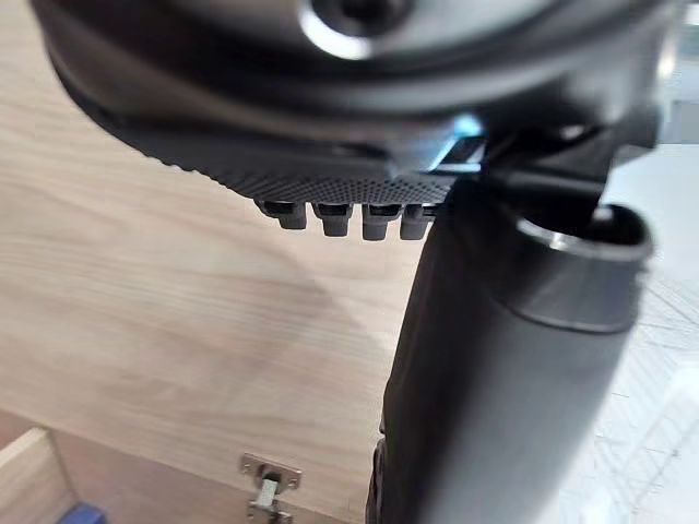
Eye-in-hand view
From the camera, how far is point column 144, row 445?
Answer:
30.1 centimeters
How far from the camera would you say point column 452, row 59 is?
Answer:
3.4 centimeters
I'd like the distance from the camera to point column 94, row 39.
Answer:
4.5 centimeters
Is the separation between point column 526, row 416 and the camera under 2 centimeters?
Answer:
no
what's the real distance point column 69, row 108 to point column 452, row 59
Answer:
33.6 centimeters
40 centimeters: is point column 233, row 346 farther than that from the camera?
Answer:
no
